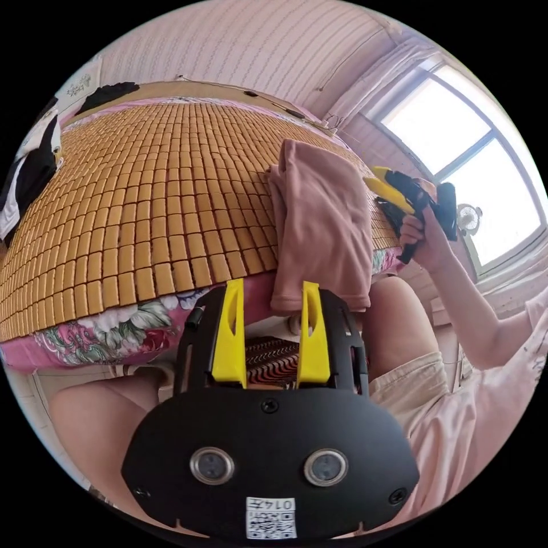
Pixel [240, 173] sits 0.28 meters from the camera.
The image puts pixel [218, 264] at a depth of 0.19 meters.
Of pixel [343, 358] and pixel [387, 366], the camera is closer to pixel [343, 358].
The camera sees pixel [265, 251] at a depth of 0.23 meters.
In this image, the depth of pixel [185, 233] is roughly 0.19 meters.
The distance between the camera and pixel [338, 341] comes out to 0.07 meters.
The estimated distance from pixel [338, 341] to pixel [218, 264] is 0.16 meters.
